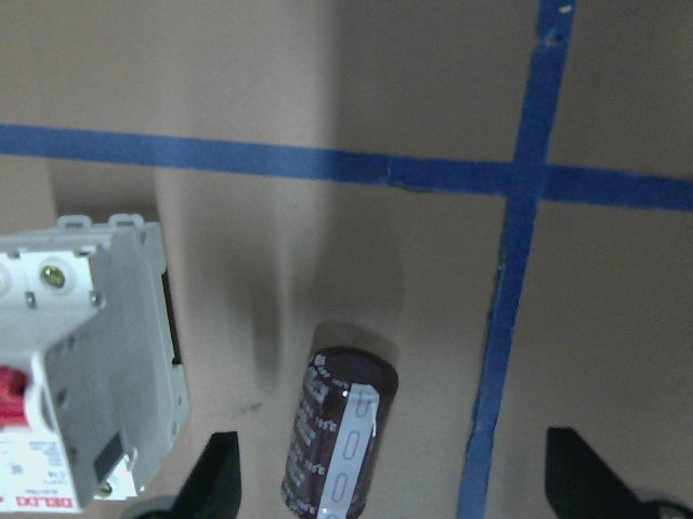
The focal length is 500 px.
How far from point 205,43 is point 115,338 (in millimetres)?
90

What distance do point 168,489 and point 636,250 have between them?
0.637 ft

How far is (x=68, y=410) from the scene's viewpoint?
0.387 feet

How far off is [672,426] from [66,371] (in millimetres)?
194

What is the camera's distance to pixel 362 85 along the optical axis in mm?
150

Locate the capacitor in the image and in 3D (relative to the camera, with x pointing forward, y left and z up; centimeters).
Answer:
(337, 433), at (15.4, 0.4, -5.4)

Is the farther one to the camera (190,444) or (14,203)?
(190,444)

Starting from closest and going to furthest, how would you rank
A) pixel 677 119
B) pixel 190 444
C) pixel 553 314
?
1. pixel 677 119
2. pixel 553 314
3. pixel 190 444

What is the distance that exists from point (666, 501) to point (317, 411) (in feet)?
0.456

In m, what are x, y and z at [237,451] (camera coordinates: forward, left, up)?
(0.143, 0.033, -0.055)

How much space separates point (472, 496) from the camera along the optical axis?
7.54 inches

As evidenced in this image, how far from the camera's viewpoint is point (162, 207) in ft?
0.543

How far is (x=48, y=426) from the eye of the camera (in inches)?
4.40

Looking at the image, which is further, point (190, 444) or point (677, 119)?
point (190, 444)

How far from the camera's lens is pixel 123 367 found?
0.470 feet

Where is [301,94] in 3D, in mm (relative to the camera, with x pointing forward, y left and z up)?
(152, 15, 50)

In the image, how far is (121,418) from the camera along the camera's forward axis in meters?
0.141

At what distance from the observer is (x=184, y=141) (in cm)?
15.9
